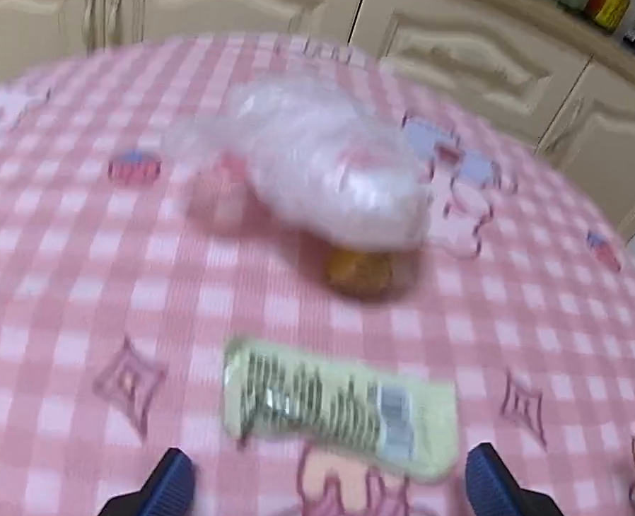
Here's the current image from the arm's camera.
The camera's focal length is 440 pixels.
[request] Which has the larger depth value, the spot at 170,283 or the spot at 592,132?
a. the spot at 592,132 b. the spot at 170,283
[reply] a
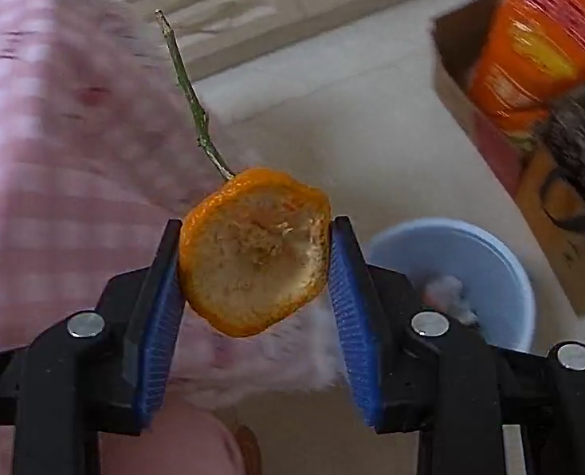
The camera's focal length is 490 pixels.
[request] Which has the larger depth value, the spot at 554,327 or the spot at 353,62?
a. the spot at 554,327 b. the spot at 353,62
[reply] b
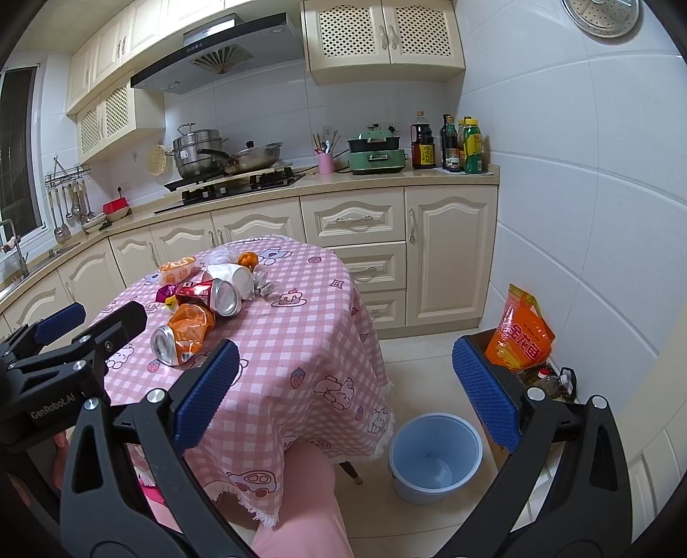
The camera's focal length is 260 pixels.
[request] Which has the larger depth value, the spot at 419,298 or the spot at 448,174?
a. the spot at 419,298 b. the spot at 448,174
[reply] a
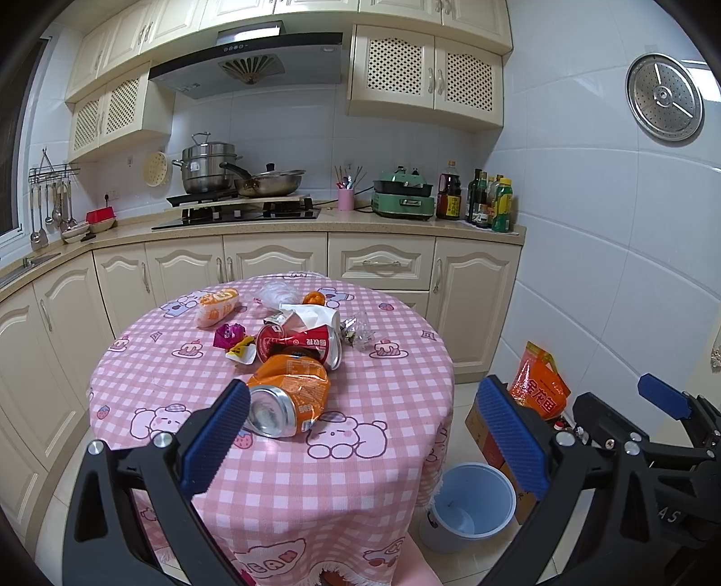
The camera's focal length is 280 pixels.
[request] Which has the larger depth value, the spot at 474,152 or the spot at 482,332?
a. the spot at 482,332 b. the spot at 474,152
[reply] b
